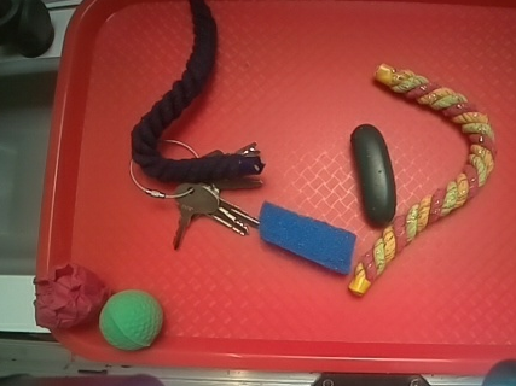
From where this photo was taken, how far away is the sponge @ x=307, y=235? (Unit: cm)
It's roughly 28.1 cm from the lens.
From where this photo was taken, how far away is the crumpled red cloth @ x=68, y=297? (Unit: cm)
It's roughly 26.4 cm from the lens.
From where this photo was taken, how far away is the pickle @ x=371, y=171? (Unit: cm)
It's roughly 27.8 cm from the lens.
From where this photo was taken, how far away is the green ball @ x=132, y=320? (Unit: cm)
It's roughly 26.4 cm from the lens.
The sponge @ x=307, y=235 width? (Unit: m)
Maybe 0.028 m.
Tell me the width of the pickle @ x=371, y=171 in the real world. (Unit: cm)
My estimate is 2.4 cm.
